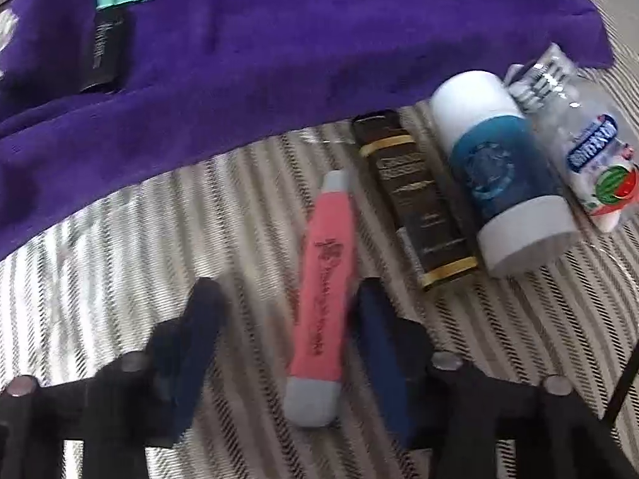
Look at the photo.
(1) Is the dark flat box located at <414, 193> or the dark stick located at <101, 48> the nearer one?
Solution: The dark flat box
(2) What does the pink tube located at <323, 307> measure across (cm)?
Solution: About 1.6 cm
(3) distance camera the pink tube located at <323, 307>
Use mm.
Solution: About 114 mm
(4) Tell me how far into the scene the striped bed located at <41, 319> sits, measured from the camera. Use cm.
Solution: About 12.0 cm
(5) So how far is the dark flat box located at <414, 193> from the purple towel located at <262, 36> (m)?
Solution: About 0.118 m
